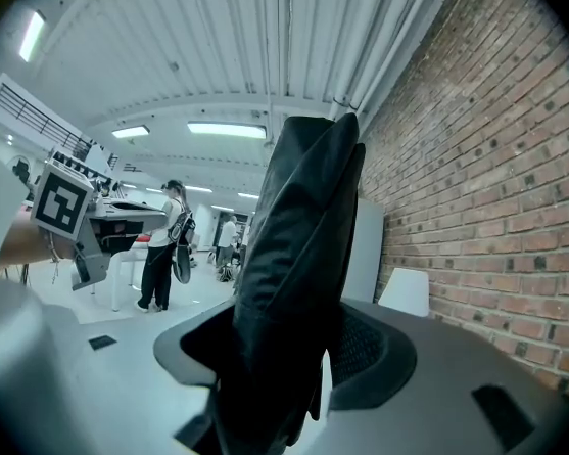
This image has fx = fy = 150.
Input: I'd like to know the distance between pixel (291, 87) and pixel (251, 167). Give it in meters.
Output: My estimate is 2.11 metres.
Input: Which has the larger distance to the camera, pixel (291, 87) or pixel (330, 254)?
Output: Pixel (291, 87) is the farther one.
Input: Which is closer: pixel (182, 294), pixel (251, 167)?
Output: I'd say pixel (182, 294).
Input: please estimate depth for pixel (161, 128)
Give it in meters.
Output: That's 2.16 metres.
